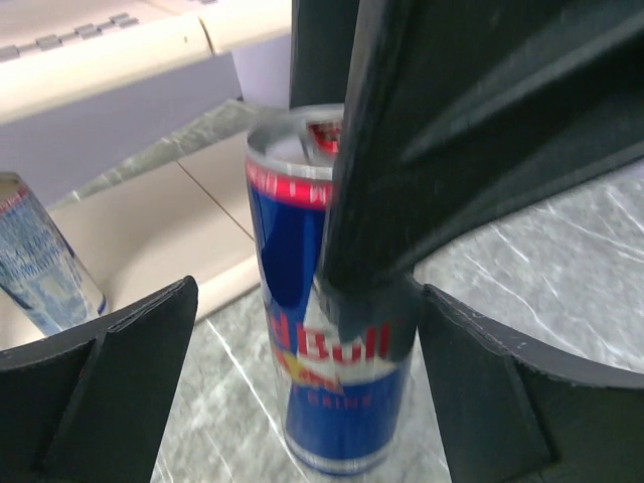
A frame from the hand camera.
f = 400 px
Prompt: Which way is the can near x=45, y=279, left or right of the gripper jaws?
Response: left

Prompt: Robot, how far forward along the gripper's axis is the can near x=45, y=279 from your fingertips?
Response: 2.9 in

